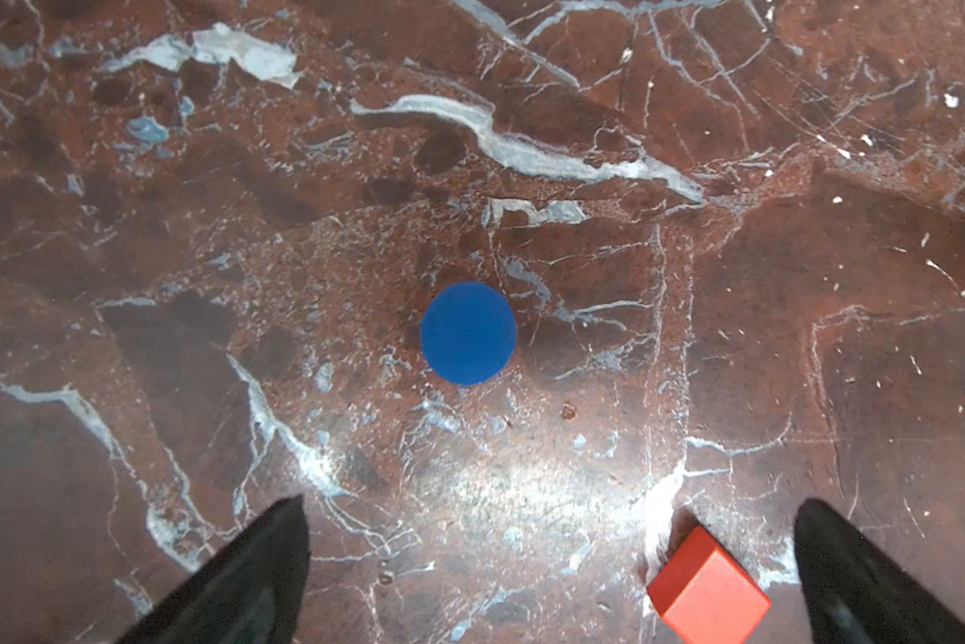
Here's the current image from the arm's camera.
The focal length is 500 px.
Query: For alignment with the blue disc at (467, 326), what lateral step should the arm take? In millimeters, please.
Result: 26 mm left.
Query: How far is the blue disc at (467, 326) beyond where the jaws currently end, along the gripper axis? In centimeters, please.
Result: 6.9 cm.
